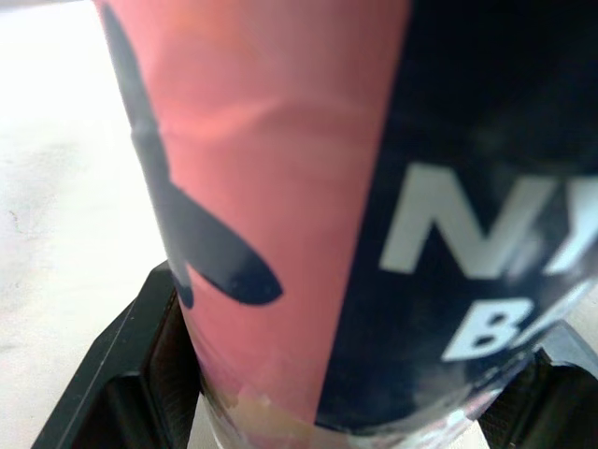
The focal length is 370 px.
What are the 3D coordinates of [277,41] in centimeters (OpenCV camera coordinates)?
(-0.2, -1.8, 3.5)

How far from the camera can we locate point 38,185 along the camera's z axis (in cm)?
14.9

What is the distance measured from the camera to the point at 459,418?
2.52 inches

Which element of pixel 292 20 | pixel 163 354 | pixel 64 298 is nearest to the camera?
pixel 292 20

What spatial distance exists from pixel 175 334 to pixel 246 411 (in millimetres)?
18

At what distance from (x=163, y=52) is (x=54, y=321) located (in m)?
0.102

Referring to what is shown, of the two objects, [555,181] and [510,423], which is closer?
[555,181]

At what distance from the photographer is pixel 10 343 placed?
10.2 centimetres

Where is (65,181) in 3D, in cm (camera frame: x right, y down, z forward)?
(-9.8, -1.8, 15.2)

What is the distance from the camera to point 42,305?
11.2 cm

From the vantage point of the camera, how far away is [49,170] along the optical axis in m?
0.156

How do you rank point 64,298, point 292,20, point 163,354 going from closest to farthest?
1. point 292,20
2. point 163,354
3. point 64,298

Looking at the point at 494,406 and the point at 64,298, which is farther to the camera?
the point at 64,298

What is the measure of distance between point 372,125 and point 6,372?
0.116 meters

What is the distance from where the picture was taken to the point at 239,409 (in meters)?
0.063

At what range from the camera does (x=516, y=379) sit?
6.3cm

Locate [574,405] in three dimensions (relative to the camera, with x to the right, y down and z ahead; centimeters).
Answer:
(4.4, 2.9, 5.9)

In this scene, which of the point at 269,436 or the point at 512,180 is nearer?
the point at 512,180

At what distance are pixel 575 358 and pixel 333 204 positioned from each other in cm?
4.9

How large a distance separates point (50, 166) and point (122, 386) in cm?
13.8

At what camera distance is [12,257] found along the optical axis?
123 mm

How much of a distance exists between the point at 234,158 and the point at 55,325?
10.0 centimetres

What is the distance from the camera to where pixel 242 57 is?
3.7cm
